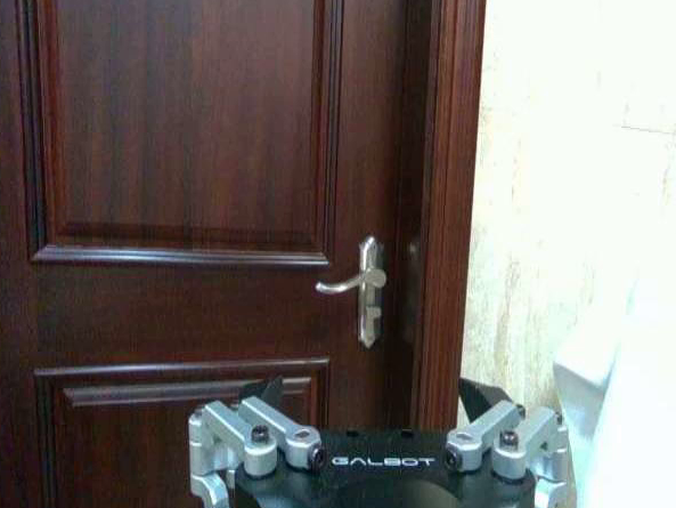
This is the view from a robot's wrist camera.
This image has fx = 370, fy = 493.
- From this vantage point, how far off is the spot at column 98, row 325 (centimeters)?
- 57.4 cm.
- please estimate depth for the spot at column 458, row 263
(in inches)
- 22.2 in.
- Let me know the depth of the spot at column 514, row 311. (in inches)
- 24.2 in.
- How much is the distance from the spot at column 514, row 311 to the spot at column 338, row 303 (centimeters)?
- 29.9 cm.
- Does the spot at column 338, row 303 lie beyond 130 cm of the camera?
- No.
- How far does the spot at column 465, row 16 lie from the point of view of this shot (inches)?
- 21.0 in.
